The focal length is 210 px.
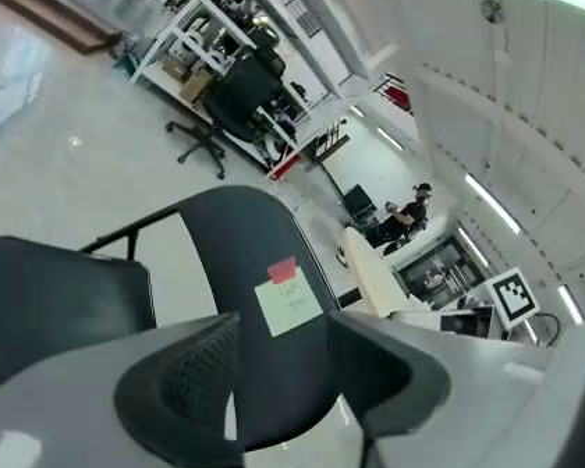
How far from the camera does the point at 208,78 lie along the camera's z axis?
1587 millimetres

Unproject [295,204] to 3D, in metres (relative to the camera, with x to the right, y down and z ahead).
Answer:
(0.052, -0.449, 3.130)

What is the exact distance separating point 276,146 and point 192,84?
129.6 centimetres

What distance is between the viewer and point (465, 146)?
295.4cm

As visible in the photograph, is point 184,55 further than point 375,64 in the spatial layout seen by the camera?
No

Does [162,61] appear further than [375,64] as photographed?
No

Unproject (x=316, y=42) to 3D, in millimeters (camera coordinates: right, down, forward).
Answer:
(961, -6769, 5741)

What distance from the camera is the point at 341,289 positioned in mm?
2692

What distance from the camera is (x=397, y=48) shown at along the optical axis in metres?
2.172

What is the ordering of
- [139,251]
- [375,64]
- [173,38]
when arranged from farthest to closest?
[375,64] > [173,38] > [139,251]

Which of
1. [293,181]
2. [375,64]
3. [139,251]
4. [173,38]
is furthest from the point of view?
[293,181]

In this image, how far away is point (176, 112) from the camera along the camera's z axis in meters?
1.764

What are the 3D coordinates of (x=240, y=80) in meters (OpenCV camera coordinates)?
(-0.456, -1.364, 1.550)

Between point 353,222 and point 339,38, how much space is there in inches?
169.28

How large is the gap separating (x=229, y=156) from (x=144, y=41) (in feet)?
5.457

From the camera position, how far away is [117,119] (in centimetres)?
107.2

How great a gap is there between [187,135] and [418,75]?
336.9 cm

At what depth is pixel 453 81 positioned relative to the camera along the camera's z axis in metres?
2.030

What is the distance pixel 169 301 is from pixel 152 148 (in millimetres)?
1096

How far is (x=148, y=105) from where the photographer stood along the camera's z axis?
1429 millimetres

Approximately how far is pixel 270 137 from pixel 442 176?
4.486 metres

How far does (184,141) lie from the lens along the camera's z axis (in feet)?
5.347

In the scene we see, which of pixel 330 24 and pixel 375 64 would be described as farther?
pixel 375 64
